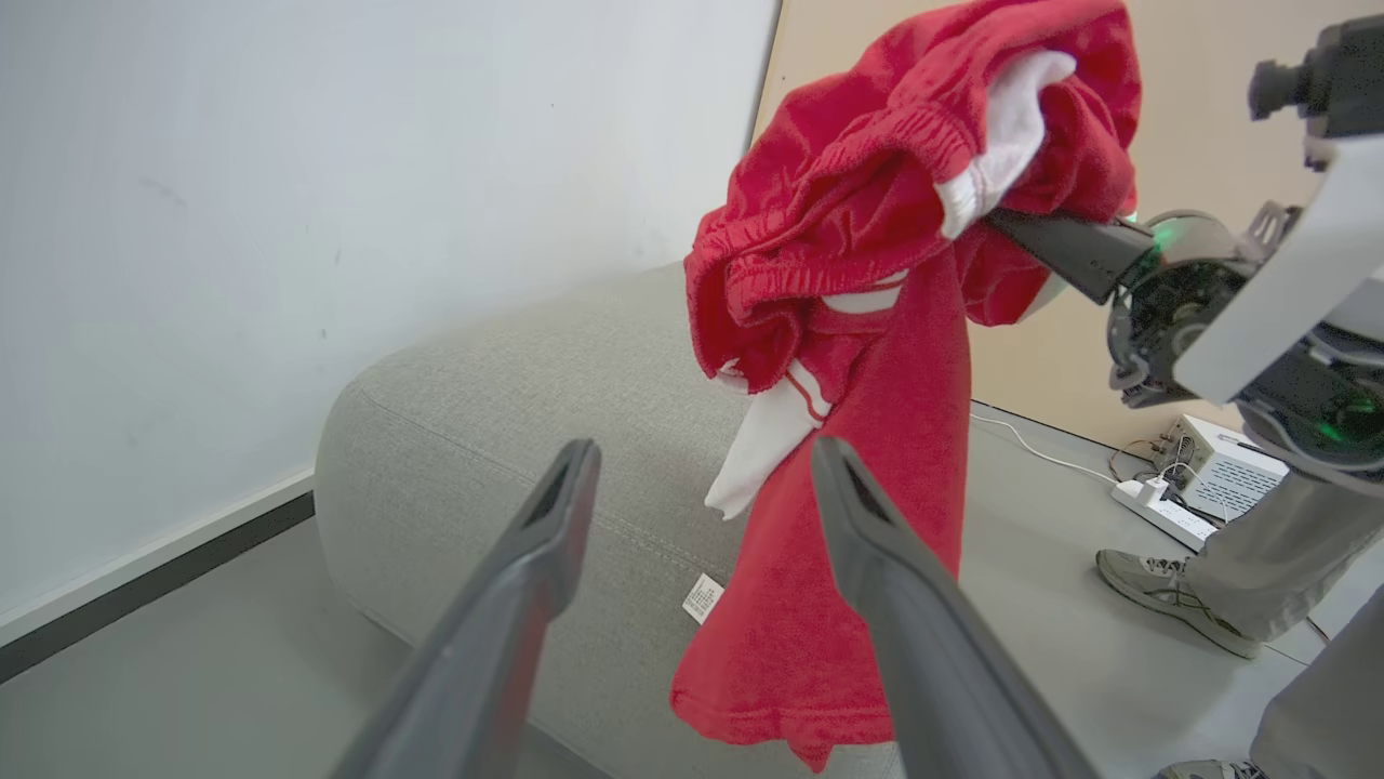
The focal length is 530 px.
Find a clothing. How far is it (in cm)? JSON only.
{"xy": [864, 216], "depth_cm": 19.9}
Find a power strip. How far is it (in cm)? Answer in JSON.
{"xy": [1162, 509], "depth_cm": 121.2}
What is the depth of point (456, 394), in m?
0.440
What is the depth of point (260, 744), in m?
0.469
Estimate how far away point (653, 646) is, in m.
0.356
